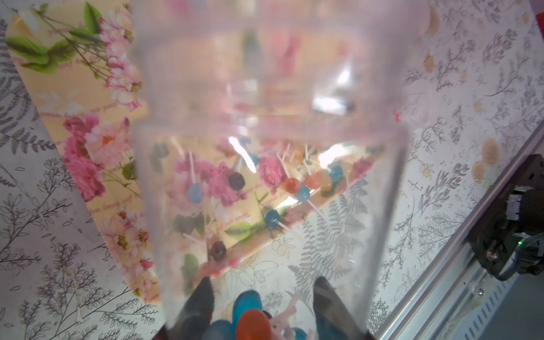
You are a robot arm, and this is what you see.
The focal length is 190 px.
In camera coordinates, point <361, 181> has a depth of 8.3 in.
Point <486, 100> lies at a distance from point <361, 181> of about 9.9 in.
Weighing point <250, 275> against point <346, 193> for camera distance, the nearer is point <250, 275>.
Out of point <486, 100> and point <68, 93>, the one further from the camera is point <486, 100>.
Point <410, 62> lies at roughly 9.3 in from the camera.
